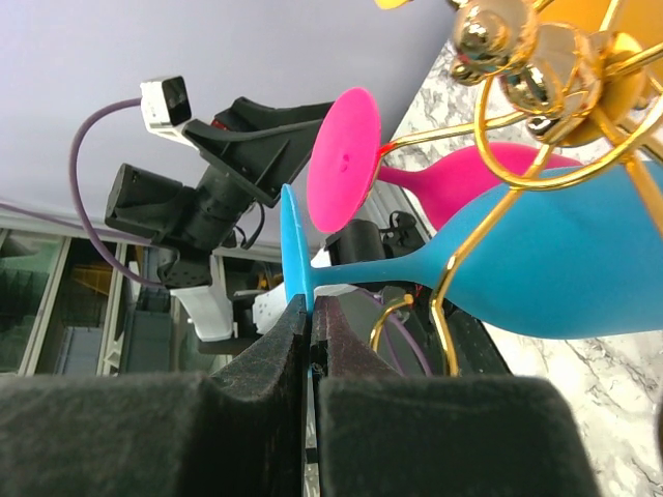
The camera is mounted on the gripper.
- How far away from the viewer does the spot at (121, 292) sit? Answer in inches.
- Around 91.3 in.
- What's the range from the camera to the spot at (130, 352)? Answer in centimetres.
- I'd estimate 199.2 cm.
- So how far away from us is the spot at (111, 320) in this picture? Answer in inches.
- I'd say 85.1 in.
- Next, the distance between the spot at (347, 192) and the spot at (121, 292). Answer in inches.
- My estimate is 96.7 in.
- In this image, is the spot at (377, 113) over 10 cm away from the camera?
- yes
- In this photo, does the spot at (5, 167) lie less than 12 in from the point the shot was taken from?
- no
